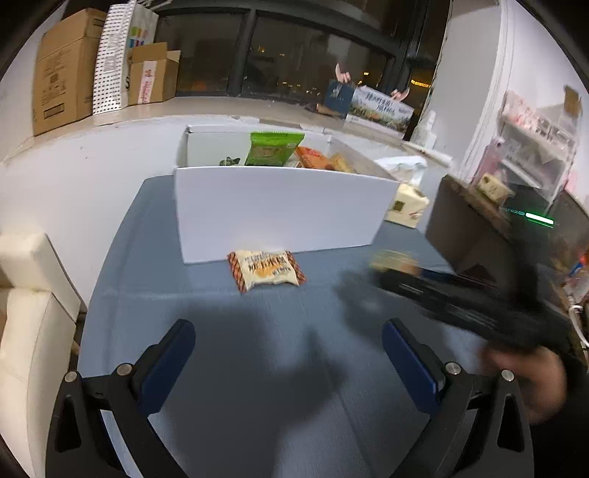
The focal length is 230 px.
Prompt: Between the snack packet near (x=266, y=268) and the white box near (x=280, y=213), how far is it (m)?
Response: 0.063 m

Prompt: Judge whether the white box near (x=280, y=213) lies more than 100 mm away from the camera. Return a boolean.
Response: True

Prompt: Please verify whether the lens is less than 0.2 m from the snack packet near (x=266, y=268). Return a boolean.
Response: False

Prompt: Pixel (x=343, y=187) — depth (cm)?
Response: 25.2 cm

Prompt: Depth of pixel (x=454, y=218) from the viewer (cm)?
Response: 75.7 cm

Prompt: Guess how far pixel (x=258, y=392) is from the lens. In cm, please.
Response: 16.3 cm

